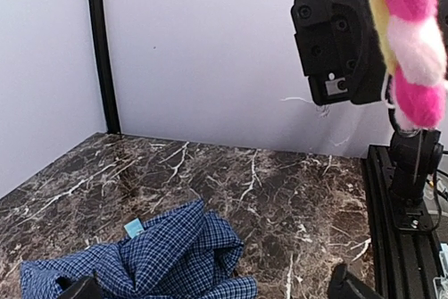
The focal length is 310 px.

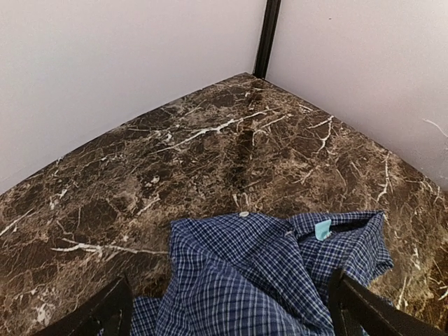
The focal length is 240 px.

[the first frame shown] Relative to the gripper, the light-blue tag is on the left.
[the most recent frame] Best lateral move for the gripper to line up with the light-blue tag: right.
